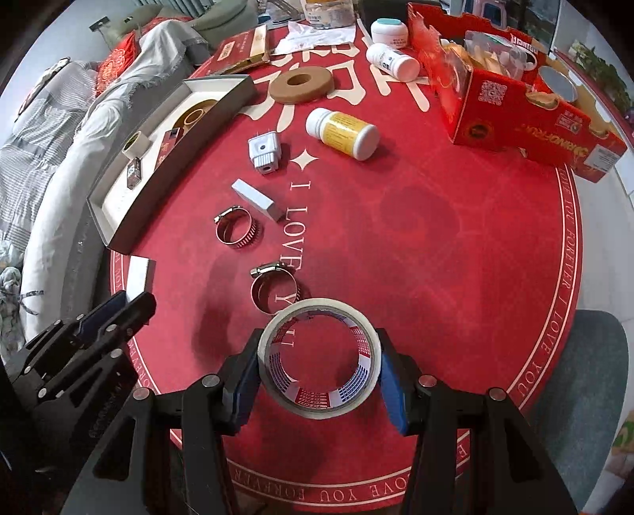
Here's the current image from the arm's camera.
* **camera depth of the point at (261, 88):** 27.7 centimetres
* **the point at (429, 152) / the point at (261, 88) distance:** 25.9 centimetres
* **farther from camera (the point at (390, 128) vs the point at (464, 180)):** the point at (390, 128)
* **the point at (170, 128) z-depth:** 29.9 centimetres
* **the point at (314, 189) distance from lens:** 20.4 centimetres
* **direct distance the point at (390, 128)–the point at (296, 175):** 11.0 centimetres
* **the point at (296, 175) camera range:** 21.3 centimetres
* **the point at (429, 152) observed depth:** 19.4 centimetres
